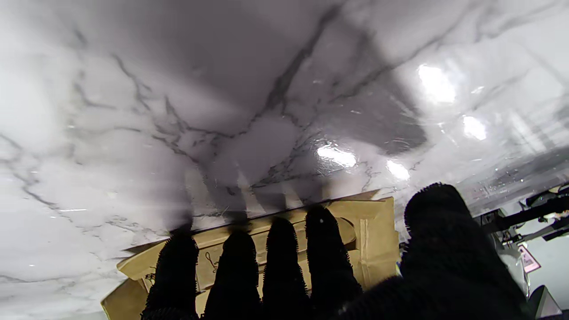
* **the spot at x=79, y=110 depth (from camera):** 2.3 inches.
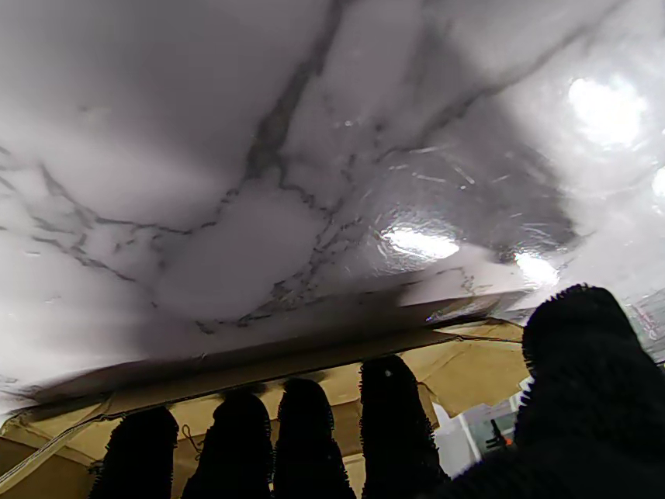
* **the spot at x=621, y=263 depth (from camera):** 6.4 inches.
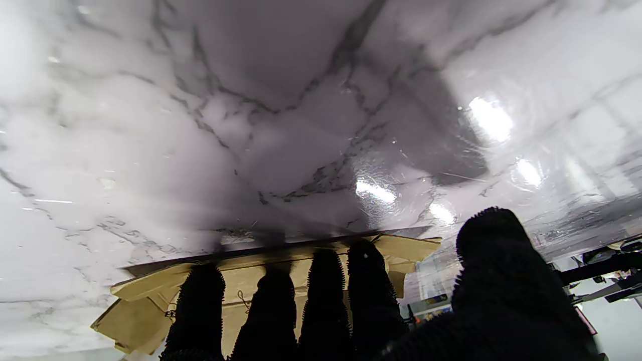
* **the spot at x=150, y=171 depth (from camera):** 3.1 inches.
